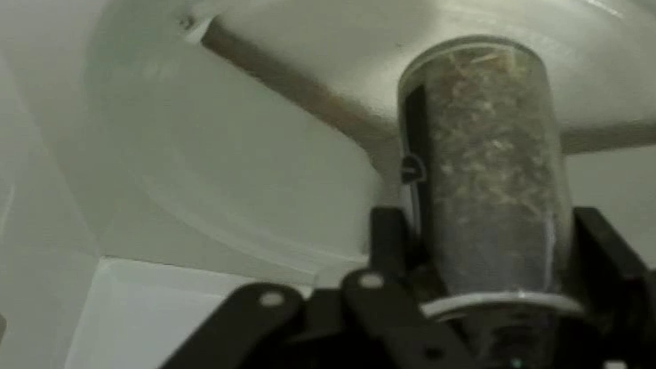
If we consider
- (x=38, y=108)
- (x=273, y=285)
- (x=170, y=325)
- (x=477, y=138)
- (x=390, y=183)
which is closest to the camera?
(x=273, y=285)

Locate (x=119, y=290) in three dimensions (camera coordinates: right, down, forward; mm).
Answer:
(-134, 68, 429)

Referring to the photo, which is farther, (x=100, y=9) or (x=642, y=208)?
(x=642, y=208)

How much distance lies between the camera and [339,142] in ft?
0.944

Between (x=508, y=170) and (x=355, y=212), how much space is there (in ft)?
0.615

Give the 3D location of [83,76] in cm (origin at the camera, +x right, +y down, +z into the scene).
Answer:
(-9.6, -4.2, 26.1)

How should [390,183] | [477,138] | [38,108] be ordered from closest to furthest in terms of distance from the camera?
[477,138], [38,108], [390,183]

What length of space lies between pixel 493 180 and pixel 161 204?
23.5cm

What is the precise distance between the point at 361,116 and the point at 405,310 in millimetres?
164

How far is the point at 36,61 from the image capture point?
0.256 m

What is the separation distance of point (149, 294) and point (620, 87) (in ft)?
1.040

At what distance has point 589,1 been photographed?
0.657ft

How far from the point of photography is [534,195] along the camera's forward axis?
15.3 cm

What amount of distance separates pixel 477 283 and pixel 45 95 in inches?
8.29

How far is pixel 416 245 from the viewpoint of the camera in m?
0.154

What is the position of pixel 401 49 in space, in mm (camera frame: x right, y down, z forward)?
(26, -49, 232)

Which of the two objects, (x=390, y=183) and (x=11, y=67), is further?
(x=390, y=183)

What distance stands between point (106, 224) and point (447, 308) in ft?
0.961

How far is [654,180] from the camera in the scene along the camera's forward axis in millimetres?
279

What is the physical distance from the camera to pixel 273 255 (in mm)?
395

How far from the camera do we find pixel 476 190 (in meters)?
0.153

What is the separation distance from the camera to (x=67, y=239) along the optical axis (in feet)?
1.200
